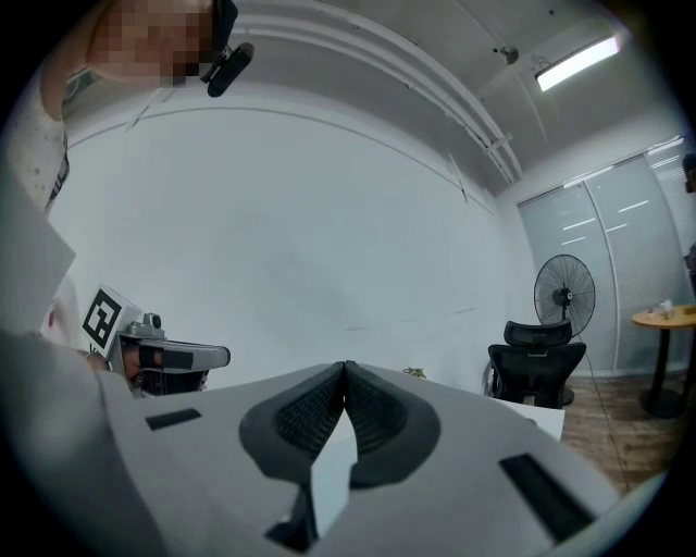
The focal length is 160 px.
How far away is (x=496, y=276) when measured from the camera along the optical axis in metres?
1.24

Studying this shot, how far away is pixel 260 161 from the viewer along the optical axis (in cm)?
52.7

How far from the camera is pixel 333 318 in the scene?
0.55 meters

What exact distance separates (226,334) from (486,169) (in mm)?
3398

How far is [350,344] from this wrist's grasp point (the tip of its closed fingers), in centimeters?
49.0

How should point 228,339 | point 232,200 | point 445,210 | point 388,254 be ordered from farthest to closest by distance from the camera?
point 445,210 > point 388,254 > point 232,200 > point 228,339

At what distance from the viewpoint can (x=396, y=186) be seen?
81.8 cm

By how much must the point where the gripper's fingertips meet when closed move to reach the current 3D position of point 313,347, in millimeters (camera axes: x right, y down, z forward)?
(-107, 170, 401)

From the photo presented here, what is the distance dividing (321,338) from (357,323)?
14.2 centimetres

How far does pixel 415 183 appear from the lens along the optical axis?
0.91 metres

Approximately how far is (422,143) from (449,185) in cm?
45.4

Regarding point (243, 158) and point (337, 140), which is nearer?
point (243, 158)

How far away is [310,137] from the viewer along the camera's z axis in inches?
25.26

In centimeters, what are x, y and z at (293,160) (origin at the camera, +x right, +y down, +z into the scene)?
(-23.6, -50.6, 58.8)

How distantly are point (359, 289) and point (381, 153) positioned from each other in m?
0.83

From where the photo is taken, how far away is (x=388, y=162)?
0.84 meters

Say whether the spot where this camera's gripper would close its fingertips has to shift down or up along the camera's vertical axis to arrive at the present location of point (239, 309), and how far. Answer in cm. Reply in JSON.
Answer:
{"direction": "down", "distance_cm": 3.7}

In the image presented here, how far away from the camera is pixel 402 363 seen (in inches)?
25.13

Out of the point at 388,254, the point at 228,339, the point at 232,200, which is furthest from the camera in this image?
the point at 388,254

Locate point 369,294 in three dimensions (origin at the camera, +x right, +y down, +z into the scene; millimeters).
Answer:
(79, 58, 628)

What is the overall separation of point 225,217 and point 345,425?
78.6 centimetres

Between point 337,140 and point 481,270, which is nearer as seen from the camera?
point 337,140

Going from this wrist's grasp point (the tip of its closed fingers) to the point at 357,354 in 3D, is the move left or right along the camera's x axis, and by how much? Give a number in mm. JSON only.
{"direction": "right", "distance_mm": 38}

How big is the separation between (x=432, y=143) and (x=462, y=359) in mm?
1862

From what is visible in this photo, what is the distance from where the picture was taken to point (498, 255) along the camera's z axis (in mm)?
1374

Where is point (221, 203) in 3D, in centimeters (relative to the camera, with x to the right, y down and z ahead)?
(-43.7, -25.9, 45.1)

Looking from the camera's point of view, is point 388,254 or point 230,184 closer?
point 230,184
